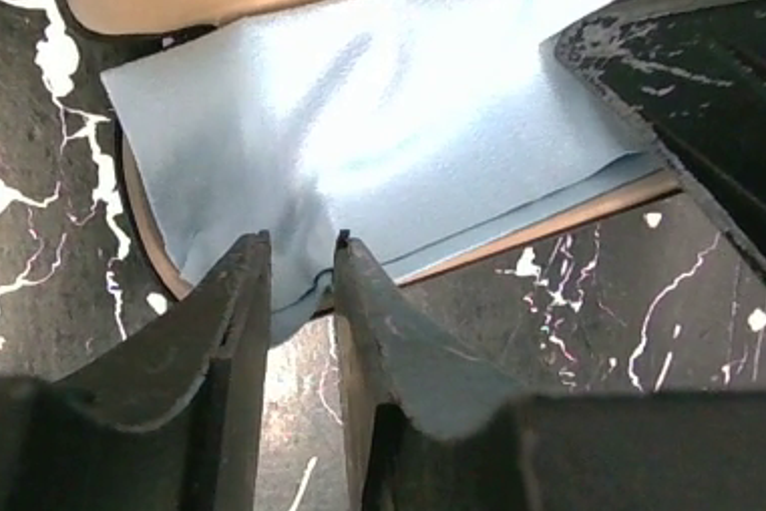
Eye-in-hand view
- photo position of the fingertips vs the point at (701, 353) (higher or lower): higher
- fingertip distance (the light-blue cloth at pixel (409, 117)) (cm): 3.6
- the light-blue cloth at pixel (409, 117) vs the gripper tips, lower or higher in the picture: higher
